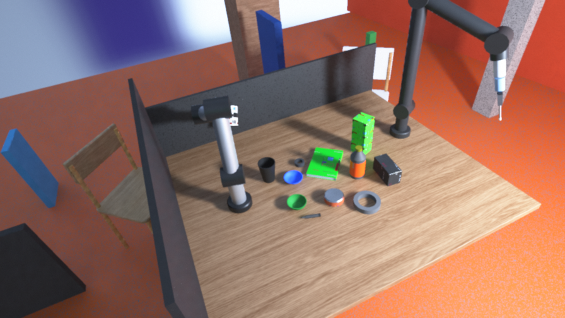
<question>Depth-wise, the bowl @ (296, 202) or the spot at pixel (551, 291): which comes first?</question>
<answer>The bowl @ (296, 202).</answer>
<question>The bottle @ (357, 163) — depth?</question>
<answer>141 cm.</answer>
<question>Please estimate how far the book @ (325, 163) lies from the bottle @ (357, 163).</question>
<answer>19 cm.</answer>
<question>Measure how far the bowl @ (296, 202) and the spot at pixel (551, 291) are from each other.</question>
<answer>170 cm.</answer>
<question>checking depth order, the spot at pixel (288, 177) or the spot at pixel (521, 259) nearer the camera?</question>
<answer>The spot at pixel (288, 177).</answer>
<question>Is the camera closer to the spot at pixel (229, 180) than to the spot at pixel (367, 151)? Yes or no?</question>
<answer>Yes.</answer>
